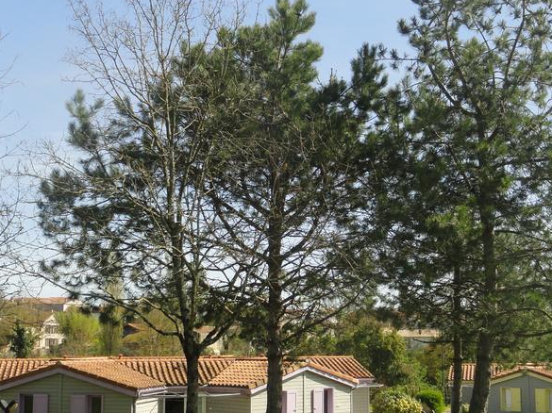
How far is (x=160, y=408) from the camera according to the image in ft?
90.4

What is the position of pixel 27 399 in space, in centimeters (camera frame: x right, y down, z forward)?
(-924, 722, 2753)

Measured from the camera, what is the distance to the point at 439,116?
17564 mm

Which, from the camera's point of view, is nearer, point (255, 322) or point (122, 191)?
point (122, 191)

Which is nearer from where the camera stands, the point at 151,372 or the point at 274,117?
the point at 274,117

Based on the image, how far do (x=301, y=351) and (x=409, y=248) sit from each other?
7951 millimetres

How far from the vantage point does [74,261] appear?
19841mm

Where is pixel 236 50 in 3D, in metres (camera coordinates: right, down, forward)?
(-1.04, -4.18, 19.98)

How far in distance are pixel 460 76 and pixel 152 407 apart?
16.6m

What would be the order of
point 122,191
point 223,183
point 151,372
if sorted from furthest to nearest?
point 151,372 → point 223,183 → point 122,191

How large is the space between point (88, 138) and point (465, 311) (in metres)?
10.8

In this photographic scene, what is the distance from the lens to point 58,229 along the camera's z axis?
18821mm

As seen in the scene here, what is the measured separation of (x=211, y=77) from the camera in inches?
728

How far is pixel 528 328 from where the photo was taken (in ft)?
60.2

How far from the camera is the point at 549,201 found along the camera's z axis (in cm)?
1713

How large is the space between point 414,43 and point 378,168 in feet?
11.2

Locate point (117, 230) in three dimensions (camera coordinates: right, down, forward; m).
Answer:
(-4.05, 0.63, 19.04)

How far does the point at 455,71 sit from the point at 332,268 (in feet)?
19.8

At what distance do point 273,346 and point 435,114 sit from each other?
8.00 meters

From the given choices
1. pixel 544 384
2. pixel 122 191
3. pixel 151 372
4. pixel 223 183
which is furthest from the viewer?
pixel 544 384

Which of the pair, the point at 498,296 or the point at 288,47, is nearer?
the point at 498,296

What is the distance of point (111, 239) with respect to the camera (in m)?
18.1

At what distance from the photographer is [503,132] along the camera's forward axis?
57.7 ft
